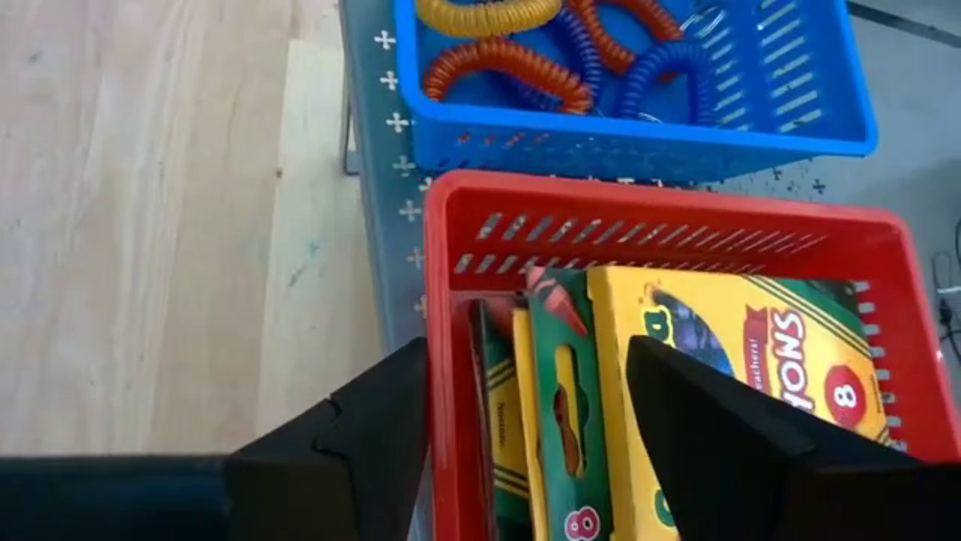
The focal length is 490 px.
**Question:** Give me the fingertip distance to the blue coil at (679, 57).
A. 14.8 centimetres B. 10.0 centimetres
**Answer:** A.

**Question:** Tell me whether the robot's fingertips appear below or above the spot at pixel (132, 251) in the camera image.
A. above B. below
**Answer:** B.

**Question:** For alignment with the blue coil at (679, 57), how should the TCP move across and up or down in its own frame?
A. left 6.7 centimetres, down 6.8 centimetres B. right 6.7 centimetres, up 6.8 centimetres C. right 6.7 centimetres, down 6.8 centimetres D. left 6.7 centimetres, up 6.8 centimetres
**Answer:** B.

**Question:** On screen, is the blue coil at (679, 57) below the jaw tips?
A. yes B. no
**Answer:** B.

